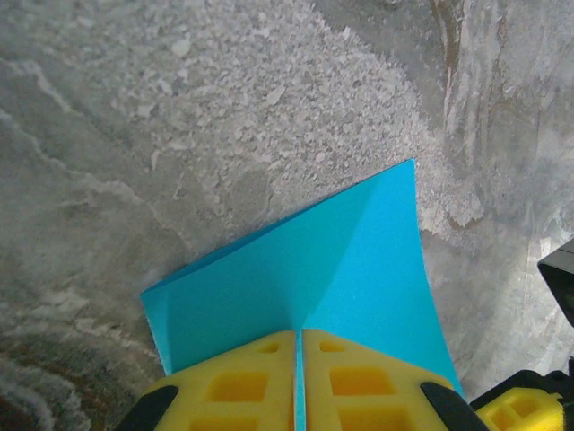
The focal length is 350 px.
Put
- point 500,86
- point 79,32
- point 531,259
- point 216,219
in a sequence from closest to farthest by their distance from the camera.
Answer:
point 79,32 → point 216,219 → point 500,86 → point 531,259

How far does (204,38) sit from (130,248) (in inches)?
1.65

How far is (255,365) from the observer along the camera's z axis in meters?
0.072

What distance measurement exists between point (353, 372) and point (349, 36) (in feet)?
0.269

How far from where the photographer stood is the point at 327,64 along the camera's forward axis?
8.9cm

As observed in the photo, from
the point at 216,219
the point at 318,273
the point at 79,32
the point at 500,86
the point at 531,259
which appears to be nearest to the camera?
the point at 79,32

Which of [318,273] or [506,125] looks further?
[506,125]

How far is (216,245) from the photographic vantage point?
0.075 m

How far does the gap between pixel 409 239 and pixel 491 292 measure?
0.109 m

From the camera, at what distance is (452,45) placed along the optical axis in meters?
0.129

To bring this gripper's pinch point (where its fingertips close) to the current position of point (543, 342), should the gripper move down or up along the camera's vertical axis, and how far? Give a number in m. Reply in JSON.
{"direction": "down", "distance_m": 0.082}

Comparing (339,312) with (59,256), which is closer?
(59,256)

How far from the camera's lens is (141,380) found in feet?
0.225

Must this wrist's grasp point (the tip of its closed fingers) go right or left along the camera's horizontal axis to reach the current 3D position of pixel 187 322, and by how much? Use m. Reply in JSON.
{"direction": "left", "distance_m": 0.023}

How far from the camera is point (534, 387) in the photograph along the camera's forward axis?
162 mm

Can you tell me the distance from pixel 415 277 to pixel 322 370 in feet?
0.253

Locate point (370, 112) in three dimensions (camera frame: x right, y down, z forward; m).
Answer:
(0.023, -0.030, 0.103)

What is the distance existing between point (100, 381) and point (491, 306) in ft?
0.691

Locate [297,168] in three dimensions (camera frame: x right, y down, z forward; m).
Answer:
(0.001, -0.012, 0.087)

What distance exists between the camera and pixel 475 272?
0.180 m

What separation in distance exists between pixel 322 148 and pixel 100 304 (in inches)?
2.42

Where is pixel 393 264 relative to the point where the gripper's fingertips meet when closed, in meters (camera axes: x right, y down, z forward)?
(0.034, -0.018, 0.029)

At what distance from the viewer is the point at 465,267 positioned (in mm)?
168

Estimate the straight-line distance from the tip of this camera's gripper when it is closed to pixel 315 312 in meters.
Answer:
0.011

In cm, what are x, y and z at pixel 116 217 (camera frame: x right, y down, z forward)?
(-3.1, 0.0, 6.1)

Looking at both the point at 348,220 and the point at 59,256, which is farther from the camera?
the point at 348,220

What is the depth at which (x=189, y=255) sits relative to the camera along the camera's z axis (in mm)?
72
